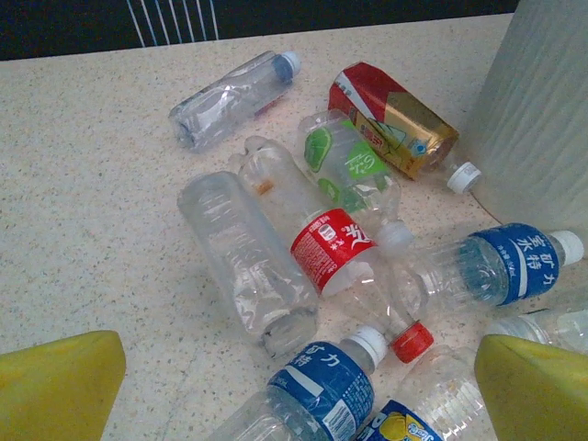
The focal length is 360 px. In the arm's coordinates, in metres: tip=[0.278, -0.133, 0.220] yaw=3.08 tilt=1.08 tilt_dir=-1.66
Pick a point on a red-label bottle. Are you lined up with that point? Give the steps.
Red-label bottle: at (333, 250)
Going straight down, the gripper lands at: (289, 415)
Gap right in the picture ≈ 0.032 m
Gap up in the picture ≈ 0.114 m
Picture right, in the arm's axes = (cos(yaw), sin(yaw)) = (cos(3.08), sin(3.08)) = (-0.998, 0.062)
Picture up, in the arm's axes = (-sin(yaw), cos(yaw)) = (-0.062, -0.998)
Move = gap right * picture right + gap up * picture up = 0.032 * (-0.998, 0.062) + 0.114 * (-0.062, -0.998) = (-0.039, -0.112) m
Goal = tip + move = (0.278, -0.133) + (-0.039, -0.112) = (0.239, -0.245) m
Distance to move = sqrt((-0.039)^2 + (-0.112)^2) = 0.119 m
Lined up (within 0.02 m)? 0.119 >= 0.02, so no
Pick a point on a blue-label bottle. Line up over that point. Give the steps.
Blue-label bottle: at (506, 262)
Going straight down, the gripper lands at: (289, 415)
Gap right in the picture ≈ 0.165 m
Gap up in the picture ≈ 0.104 m
Picture right, in the arm's axes = (cos(yaw), sin(yaw)) = (cos(3.08), sin(3.08)) = (-0.998, 0.062)
Picture up, in the arm's axes = (-sin(yaw), cos(yaw)) = (-0.062, -0.998)
Move = gap right * picture right + gap up * picture up = 0.165 * (-0.998, 0.062) + 0.104 * (-0.062, -0.998) = (-0.171, -0.094) m
Goal = tip + move = (0.278, -0.133) + (-0.171, -0.094) = (0.107, -0.227) m
Distance to move = sqrt((-0.171)^2 + (-0.094)^2) = 0.195 m
Lined up to begin with (within 0.02 m)? 0.195 >= 0.02, so no
